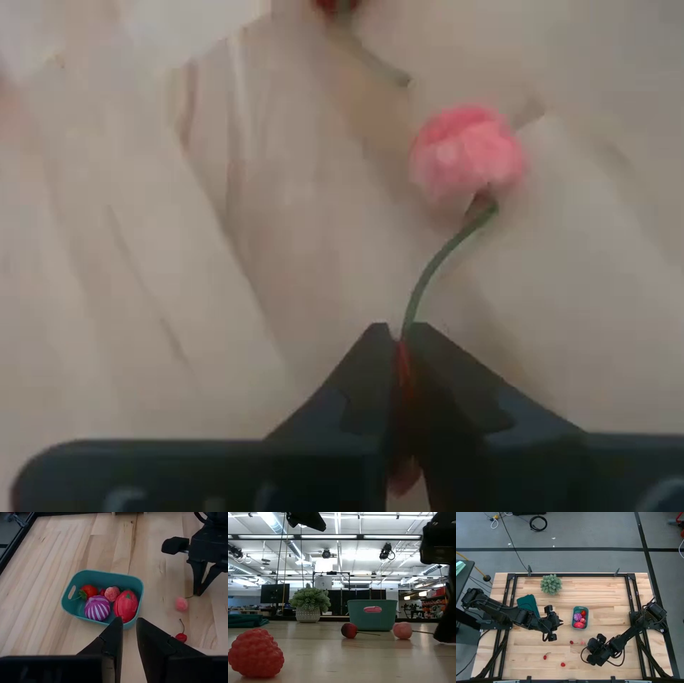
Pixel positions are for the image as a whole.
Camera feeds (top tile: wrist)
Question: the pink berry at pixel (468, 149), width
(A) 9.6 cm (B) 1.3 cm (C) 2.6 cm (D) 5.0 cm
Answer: (C)

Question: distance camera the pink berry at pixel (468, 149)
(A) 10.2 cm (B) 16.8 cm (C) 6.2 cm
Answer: (A)

